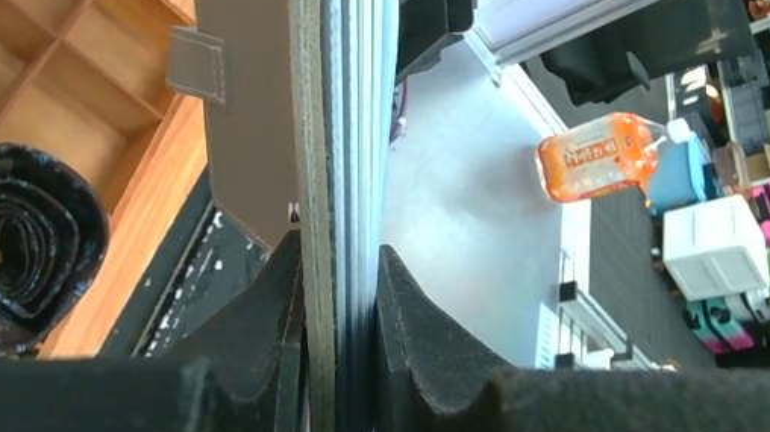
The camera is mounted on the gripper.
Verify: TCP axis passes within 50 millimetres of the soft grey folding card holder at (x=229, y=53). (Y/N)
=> Y
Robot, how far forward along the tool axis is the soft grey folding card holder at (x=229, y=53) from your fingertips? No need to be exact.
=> around 4 centimetres
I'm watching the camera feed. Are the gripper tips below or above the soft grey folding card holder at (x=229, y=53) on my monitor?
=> below
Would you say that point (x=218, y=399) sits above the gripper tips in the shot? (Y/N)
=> N
